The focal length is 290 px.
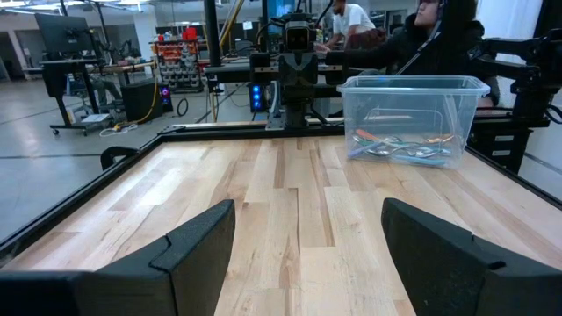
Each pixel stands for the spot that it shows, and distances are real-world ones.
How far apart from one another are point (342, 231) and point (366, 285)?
0.095m

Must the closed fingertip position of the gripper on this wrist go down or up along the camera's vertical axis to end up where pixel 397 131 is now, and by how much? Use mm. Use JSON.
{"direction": "up", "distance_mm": 80}

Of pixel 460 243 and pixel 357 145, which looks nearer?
pixel 460 243

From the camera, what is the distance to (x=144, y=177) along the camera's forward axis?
57.2cm

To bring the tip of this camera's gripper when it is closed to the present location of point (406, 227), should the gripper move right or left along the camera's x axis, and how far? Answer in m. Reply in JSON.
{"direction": "right", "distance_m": 0.028}

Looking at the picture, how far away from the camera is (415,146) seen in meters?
0.584

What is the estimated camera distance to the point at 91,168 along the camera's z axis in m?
3.082

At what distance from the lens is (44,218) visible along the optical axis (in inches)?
16.28

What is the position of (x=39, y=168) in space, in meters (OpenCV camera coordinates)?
(-2.730, 0.081, 3.149)

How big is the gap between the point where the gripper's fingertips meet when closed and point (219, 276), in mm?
41

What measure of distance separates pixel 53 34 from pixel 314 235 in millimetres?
4942

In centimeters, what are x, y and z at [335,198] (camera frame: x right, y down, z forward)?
(8.3, 6.1, 45.4)

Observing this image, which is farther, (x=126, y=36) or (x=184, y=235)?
(x=126, y=36)

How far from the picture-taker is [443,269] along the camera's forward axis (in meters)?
0.071

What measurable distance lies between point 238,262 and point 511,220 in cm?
35.6

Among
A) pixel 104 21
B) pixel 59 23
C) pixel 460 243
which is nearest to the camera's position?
pixel 460 243

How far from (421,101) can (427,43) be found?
0.245 meters

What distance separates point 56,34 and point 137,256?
5.100 m

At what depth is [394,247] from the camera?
9.6 centimetres

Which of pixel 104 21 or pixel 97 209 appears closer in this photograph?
pixel 97 209

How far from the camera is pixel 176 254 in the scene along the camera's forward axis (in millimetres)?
65

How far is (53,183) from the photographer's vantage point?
277.7cm

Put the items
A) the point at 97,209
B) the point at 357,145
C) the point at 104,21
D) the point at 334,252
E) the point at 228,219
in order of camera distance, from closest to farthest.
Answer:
the point at 228,219 → the point at 334,252 → the point at 97,209 → the point at 357,145 → the point at 104,21

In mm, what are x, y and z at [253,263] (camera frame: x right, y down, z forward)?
(-35, 118, 326)

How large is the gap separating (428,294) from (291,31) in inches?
21.63

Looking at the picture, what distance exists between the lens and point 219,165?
24.13 inches

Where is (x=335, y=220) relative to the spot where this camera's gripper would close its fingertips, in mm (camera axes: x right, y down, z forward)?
(62, 65, 289)
